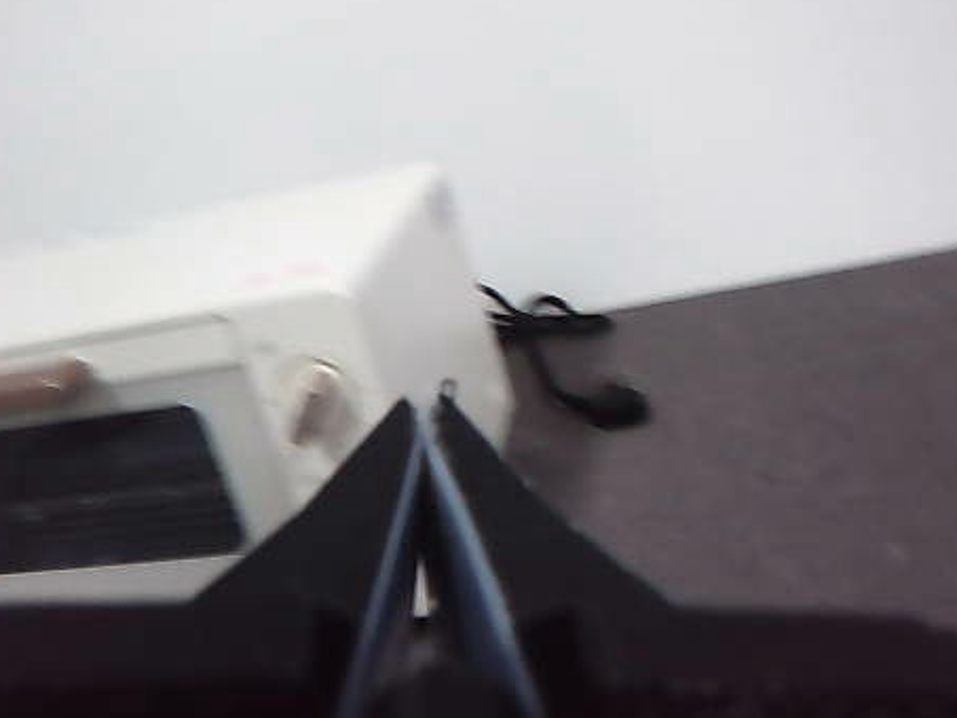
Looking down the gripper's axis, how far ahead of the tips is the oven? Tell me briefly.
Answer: Still 30.0 centimeters.
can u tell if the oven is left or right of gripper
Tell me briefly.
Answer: Left, no doubt.
